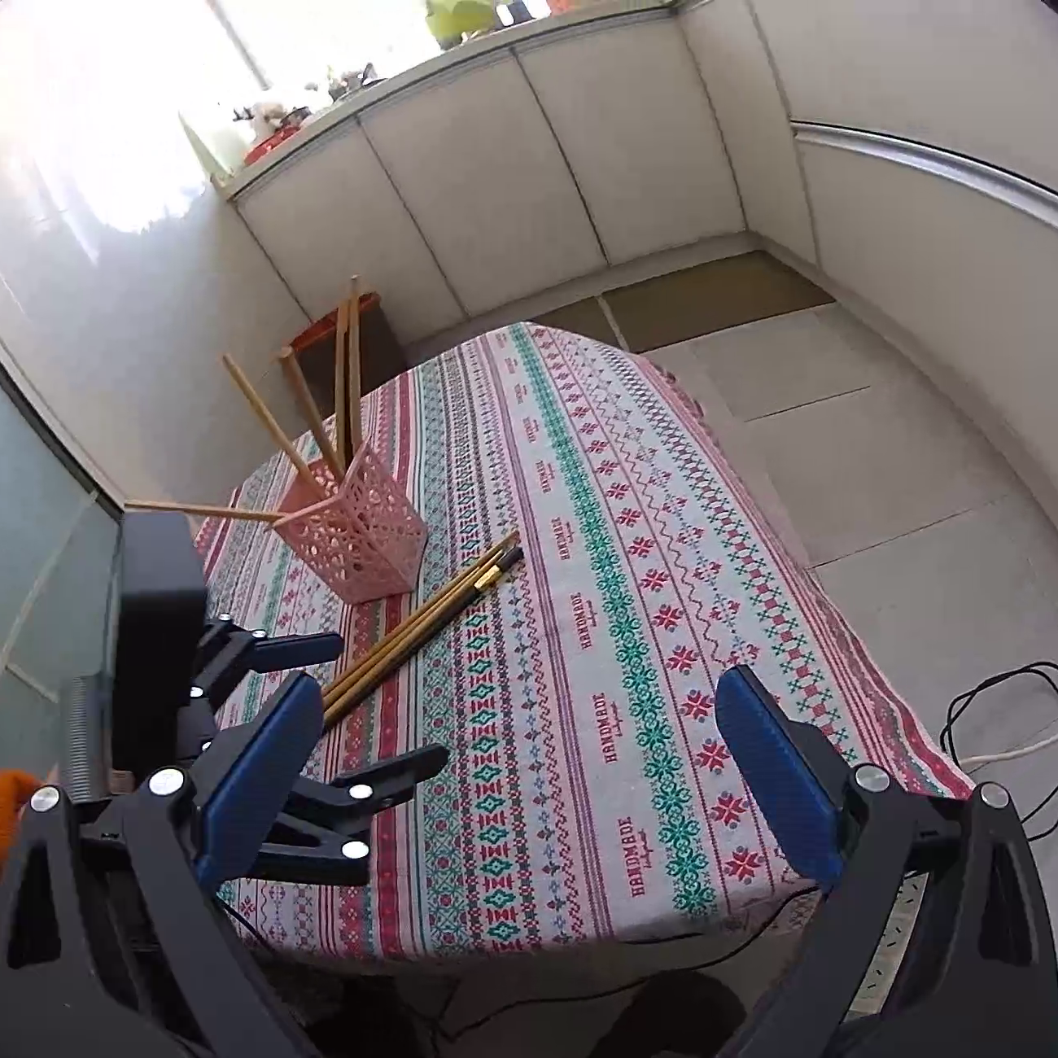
1. How wide is the pink holder from the gripper's point of view? Roughly is fine. Tell me briefly.
Around 4 inches, I'd say.
